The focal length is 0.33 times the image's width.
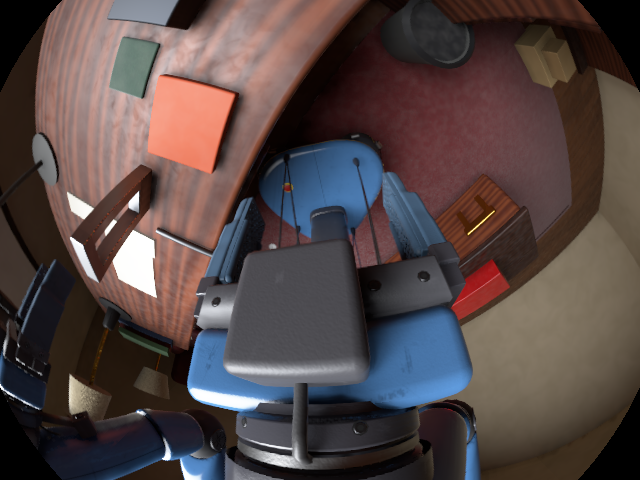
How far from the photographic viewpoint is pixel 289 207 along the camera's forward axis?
0.981 metres

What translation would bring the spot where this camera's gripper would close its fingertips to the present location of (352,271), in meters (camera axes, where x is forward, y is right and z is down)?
(-0.107, 0.008, 0.037)

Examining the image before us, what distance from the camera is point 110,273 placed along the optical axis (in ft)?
1.811

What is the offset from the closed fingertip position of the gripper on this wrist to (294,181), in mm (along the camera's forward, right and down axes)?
(730, -109, -221)

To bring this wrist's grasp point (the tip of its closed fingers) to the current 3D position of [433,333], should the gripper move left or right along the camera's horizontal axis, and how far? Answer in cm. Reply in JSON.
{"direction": "right", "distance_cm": 3.3}

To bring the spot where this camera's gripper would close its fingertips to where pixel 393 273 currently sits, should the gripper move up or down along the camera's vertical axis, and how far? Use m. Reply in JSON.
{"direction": "down", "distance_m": 0.042}

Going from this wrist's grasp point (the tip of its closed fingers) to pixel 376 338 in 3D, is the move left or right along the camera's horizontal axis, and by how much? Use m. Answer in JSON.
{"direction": "right", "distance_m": 0.017}

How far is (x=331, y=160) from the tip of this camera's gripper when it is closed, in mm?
730

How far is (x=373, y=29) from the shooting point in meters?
0.588

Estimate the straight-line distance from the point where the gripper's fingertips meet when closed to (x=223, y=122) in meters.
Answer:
0.218

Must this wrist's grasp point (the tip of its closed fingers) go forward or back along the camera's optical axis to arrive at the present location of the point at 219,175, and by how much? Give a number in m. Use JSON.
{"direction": "forward", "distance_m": 0.179}

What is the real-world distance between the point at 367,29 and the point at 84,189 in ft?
3.954

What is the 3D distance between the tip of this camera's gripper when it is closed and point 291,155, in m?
0.727

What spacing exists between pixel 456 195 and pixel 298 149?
110.7cm

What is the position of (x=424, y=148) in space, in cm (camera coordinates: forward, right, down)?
(101.1, 58.3, -51.1)

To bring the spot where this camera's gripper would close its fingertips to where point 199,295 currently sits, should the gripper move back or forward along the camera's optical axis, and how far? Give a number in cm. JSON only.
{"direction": "back", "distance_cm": 6.4}

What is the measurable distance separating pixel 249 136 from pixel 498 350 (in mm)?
4258

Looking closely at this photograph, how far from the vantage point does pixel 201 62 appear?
196mm

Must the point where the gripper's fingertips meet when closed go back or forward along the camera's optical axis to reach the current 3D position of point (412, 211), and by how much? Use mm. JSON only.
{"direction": "back", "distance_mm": 51}

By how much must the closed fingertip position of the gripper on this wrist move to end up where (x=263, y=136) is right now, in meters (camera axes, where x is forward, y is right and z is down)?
(0.139, -0.087, -0.130)
